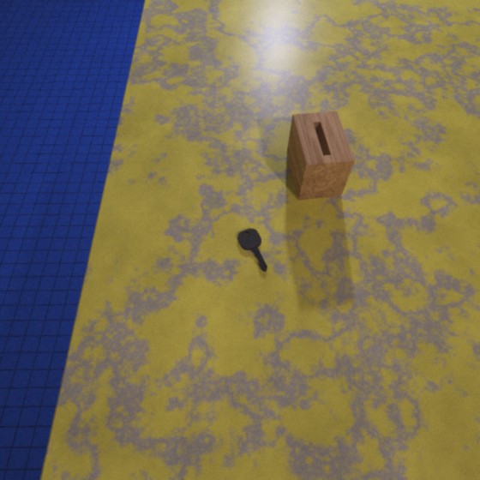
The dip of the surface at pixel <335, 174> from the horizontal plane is 90 degrees.
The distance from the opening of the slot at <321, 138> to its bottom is 1.2 cm.
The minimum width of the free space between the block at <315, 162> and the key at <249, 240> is 6.0 cm.
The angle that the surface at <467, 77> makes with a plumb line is 90 degrees.
